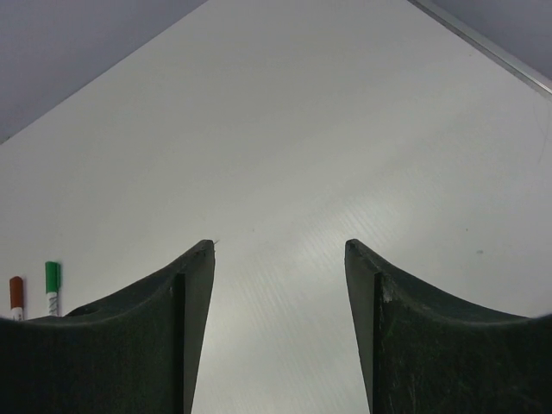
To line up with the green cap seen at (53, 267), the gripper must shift left.
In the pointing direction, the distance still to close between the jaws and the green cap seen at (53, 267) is 12 cm.
